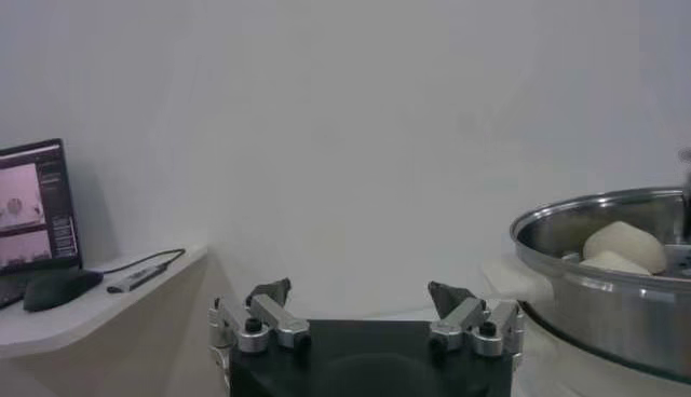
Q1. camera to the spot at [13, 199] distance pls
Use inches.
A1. about 27.2 inches

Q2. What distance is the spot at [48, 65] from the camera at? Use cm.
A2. about 70.2 centimeters

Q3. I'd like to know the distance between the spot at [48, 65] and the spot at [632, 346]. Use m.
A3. about 0.994 meters

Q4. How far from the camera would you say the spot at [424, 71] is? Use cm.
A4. about 64.2 centimeters

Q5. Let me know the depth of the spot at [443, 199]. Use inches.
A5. about 26.5 inches

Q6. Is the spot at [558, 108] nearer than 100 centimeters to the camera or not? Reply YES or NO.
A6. YES

